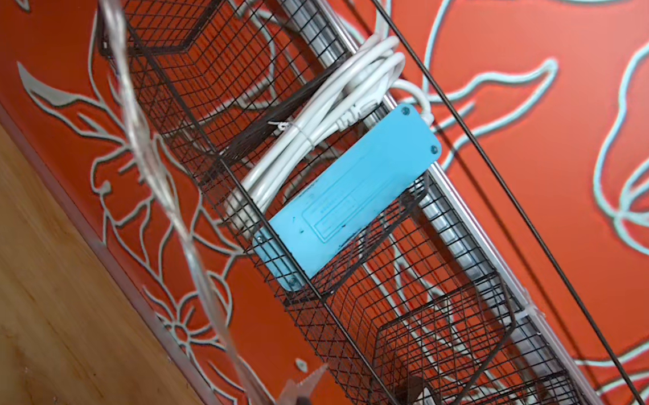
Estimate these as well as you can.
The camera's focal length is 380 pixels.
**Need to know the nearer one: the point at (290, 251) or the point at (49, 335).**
point at (290, 251)

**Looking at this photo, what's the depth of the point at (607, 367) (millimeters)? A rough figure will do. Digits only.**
405

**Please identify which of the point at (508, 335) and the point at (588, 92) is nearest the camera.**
point at (588, 92)

